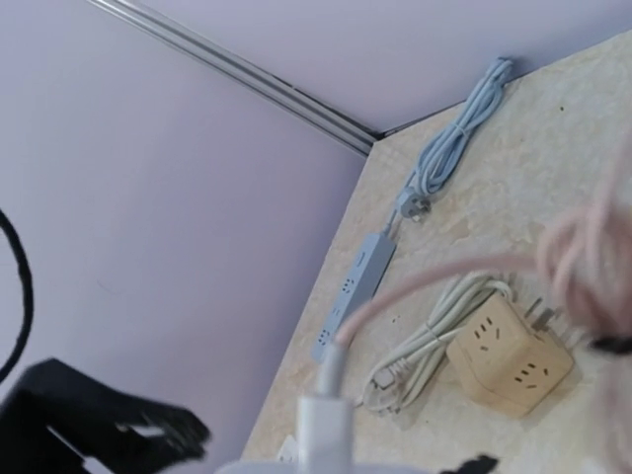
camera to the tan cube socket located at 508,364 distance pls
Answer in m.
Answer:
0.297 metres.
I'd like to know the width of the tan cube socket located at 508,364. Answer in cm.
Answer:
7.1 centimetres.
